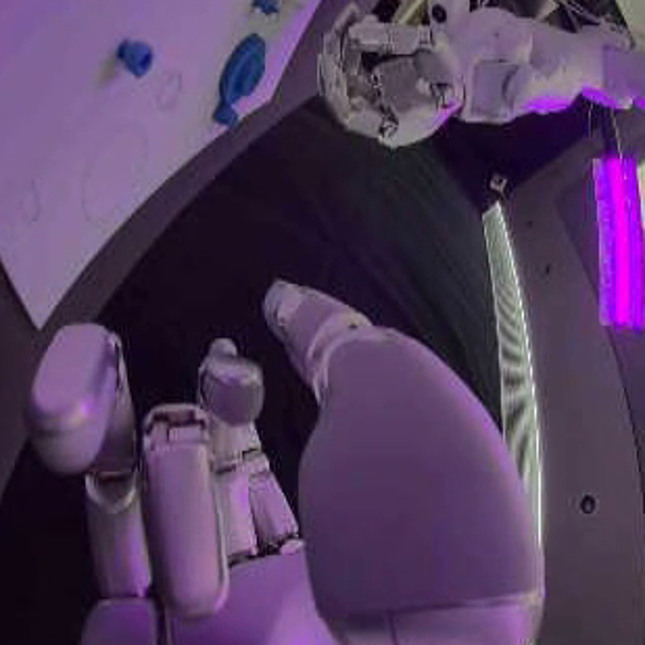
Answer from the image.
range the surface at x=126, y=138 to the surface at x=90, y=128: 0.04 metres
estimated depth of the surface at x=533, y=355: 1.96 metres
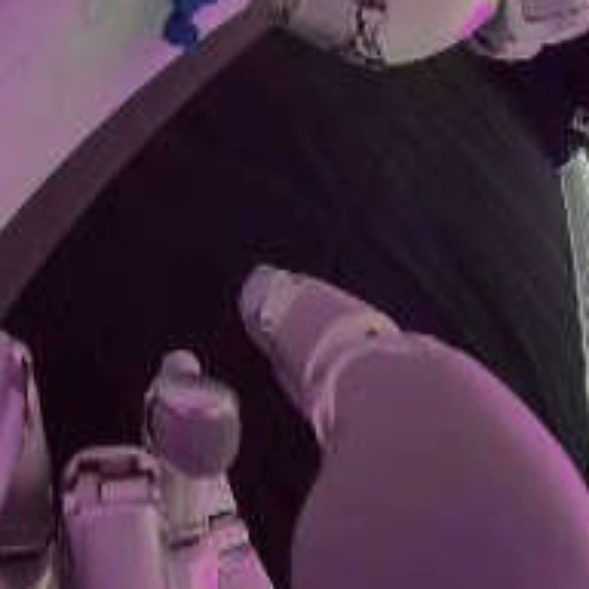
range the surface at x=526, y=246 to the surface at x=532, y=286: 0.21 metres
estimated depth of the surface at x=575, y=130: 2.92 metres
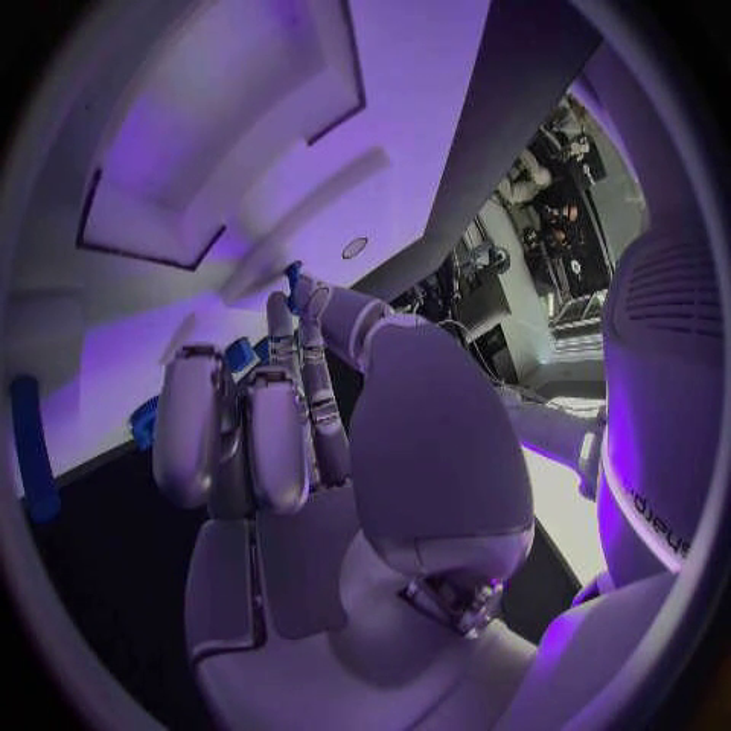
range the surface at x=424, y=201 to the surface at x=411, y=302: 1.34 metres
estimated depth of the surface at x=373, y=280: 0.29 metres
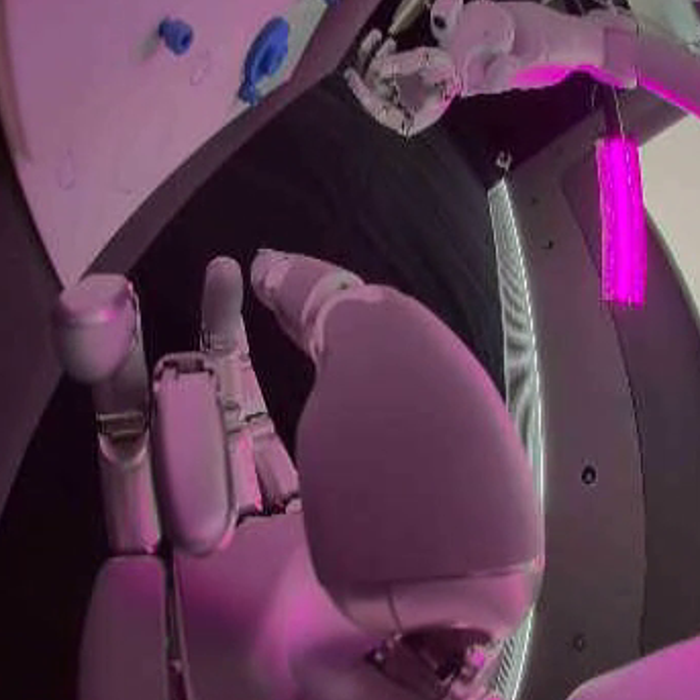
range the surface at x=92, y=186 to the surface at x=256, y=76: 0.18 metres
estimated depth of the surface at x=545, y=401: 1.78 metres
